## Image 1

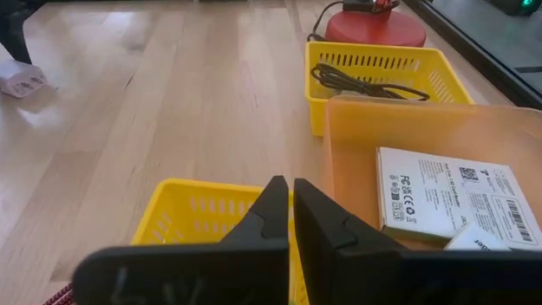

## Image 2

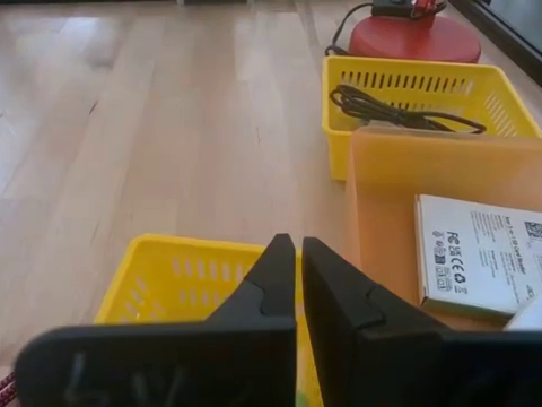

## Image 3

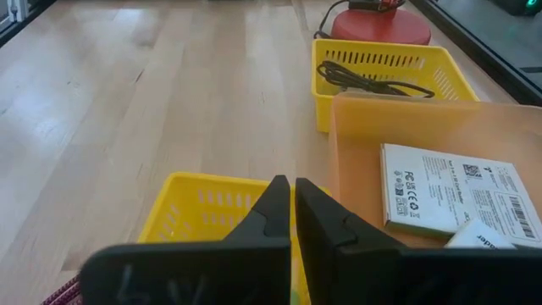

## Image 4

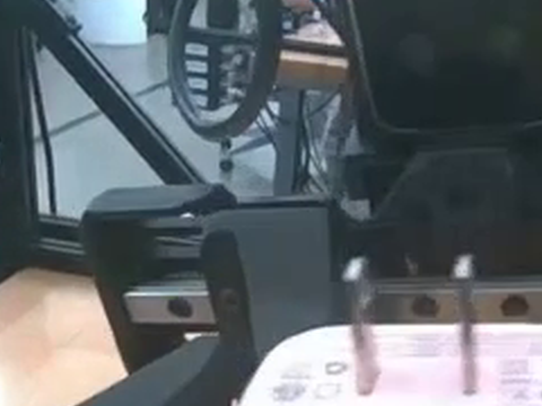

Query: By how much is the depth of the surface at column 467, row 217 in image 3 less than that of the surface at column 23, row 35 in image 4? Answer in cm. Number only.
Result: 37.6
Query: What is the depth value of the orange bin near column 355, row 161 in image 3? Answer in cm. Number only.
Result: 27.3
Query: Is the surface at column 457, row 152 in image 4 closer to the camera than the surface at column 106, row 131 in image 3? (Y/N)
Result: Y
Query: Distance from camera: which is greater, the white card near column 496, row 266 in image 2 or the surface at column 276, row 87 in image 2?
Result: surface at column 276, row 87 in image 2
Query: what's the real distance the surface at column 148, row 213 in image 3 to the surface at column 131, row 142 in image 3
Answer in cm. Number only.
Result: 9.2
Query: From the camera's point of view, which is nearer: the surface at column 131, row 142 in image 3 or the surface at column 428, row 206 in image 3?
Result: surface at column 428, row 206 in image 3
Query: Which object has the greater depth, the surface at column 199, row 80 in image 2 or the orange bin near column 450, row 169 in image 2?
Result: surface at column 199, row 80 in image 2
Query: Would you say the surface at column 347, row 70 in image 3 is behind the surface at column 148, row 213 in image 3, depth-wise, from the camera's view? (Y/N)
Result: Y
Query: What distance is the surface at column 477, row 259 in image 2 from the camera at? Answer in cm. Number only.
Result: 23.4
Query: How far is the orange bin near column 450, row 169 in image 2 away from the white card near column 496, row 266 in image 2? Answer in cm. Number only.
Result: 7.2
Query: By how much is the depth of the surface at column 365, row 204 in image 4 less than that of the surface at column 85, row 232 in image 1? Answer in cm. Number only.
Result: 4.6
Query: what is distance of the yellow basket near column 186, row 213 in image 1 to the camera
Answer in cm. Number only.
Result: 20.3
